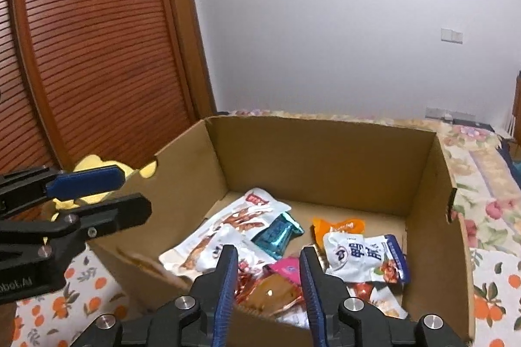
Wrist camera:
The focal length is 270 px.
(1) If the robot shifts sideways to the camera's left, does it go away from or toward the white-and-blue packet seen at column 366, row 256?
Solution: away from
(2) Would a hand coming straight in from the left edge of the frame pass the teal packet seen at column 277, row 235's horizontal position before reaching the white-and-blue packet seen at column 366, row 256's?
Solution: yes
